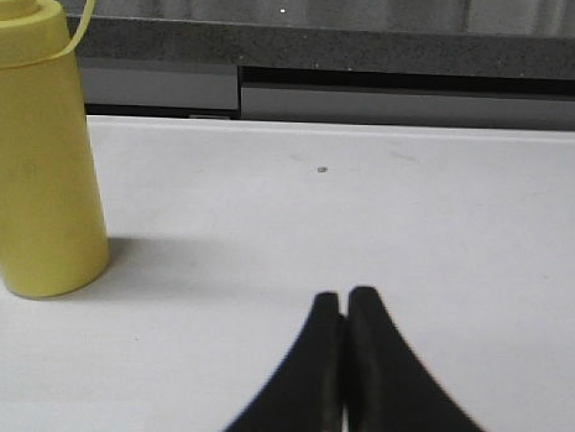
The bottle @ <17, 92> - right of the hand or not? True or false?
false

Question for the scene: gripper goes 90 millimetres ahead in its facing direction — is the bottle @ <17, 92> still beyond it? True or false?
true

